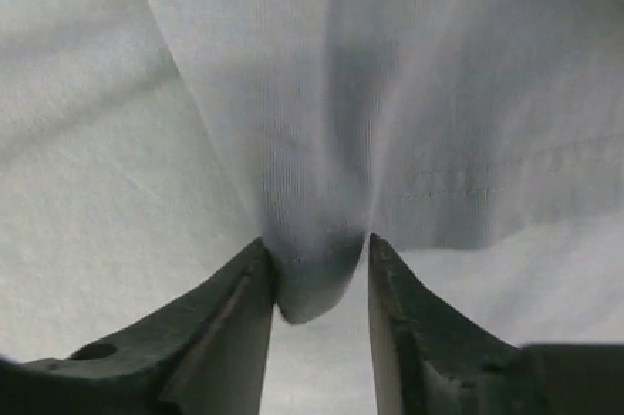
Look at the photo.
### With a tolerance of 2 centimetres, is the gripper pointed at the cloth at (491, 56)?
No.

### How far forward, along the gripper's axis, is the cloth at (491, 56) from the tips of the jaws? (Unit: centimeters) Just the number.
3.7

